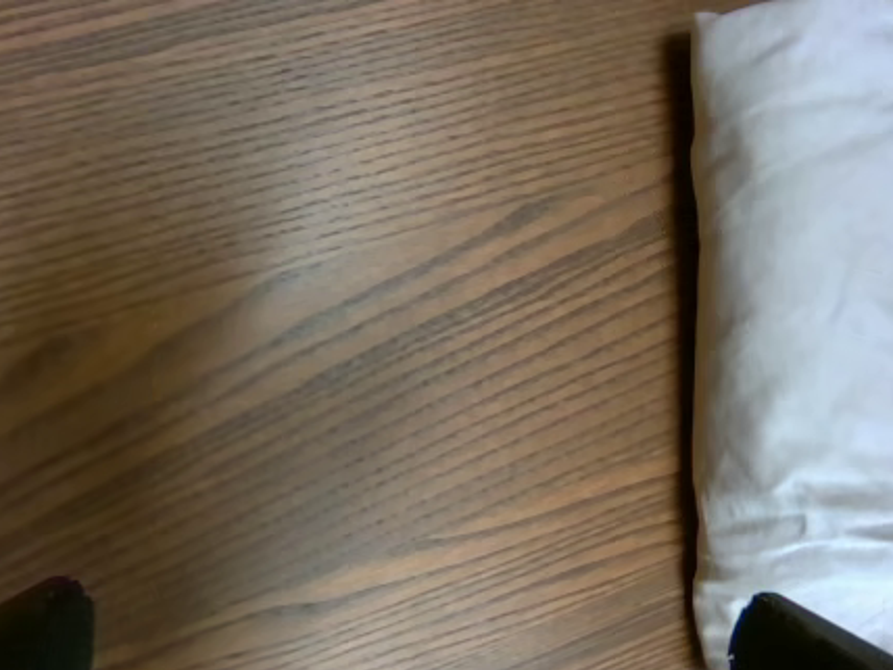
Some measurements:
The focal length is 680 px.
**distance from fingertips to the cloth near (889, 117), in cm?**
29.6 centimeters

